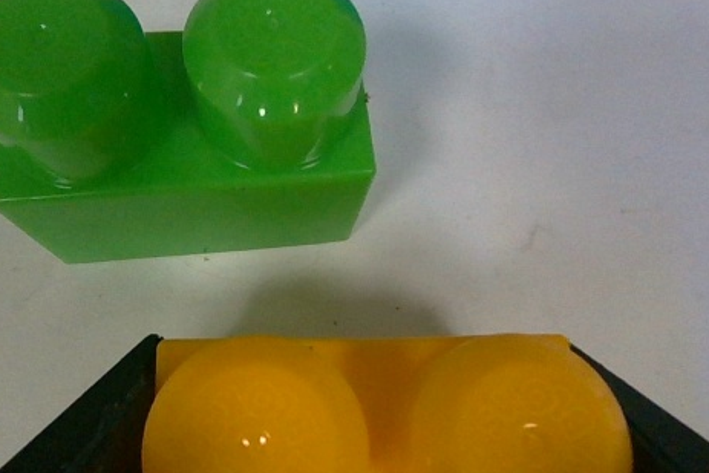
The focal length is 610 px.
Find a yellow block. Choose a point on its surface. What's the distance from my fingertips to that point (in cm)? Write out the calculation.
Where the fingertips would meet: at (357, 358), depth ≈ 10.2 cm
Yellow block: at (478, 446), depth ≈ 7.0 cm
Ahead = object depth - fingertip depth = 7.0 - 10.2 = -3.2 cm
Right of the fingertips ≈ 1.1 cm
Down from the fingertips ≈ 0.4 cm
Total distance = sqrt(ahead^2 + right^2 + down^2) = sqrt((-3.2)^2 + 1.1^2 + 0.4^2) = 3.4 cm
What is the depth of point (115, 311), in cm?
12.8
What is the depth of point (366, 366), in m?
0.086
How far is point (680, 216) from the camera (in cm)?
14.0
